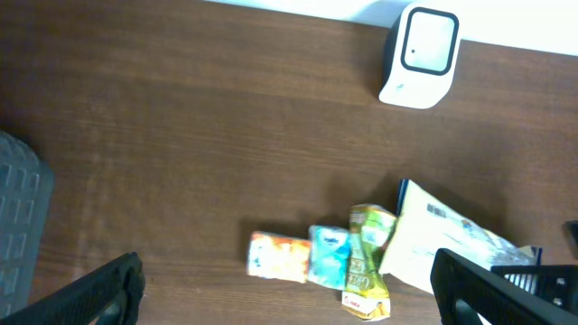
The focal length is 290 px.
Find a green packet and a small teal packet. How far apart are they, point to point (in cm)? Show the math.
Green packet: pixel (366, 302), depth ≈ 34.3 cm
Small teal packet: pixel (330, 237), depth ≈ 37.3 cm
Offset in the image plane ≈ 7.9 cm
Depth offset = 37.3 - 34.3 = 3.0 cm
Total distance = √(offset in the image plane² + depth offset²) = √(7.9² + 3.0²) = 8.5 cm
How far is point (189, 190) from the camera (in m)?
0.40
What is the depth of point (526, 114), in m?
0.48
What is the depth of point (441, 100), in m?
0.47
